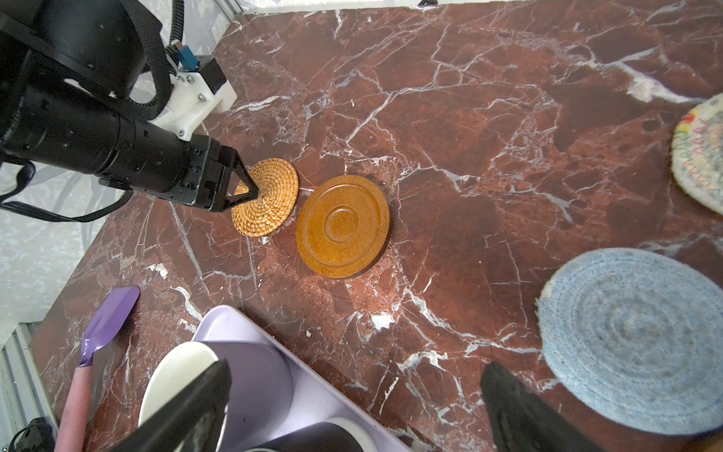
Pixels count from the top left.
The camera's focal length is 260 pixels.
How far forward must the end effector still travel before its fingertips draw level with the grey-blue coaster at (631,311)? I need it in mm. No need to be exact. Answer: 66mm
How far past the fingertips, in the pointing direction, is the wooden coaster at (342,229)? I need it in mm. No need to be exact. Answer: 182mm
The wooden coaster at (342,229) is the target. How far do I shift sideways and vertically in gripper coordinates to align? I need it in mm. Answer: Left by 7mm; down by 38mm
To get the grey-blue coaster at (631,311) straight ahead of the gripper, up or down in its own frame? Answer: Down
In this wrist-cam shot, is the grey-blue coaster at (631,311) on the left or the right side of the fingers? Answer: Right
